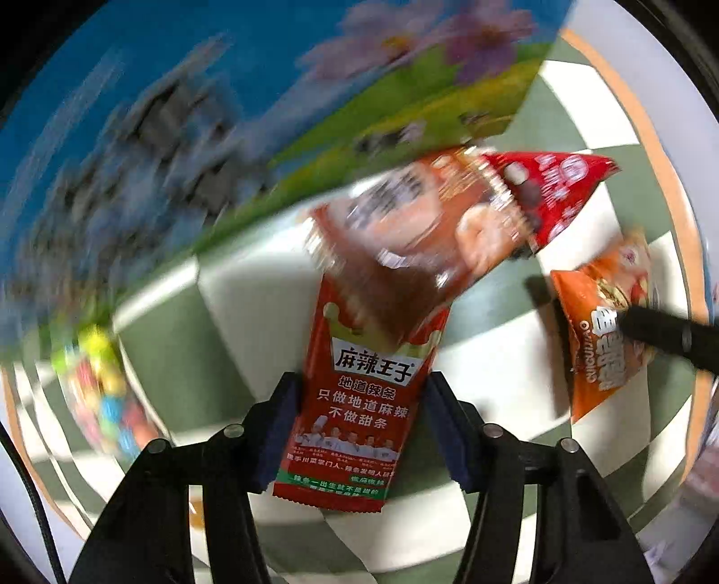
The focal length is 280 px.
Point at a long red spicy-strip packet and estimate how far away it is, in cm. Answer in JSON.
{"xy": [357, 422], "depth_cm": 10.7}
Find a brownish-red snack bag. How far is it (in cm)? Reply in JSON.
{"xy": [405, 256], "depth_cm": 9.8}
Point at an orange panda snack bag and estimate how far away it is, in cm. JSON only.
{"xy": [602, 333], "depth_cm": 9.8}
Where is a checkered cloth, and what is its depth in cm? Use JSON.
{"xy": [508, 382], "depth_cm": 12.0}
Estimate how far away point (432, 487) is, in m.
0.120
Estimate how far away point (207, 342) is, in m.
0.118
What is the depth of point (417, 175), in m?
0.100
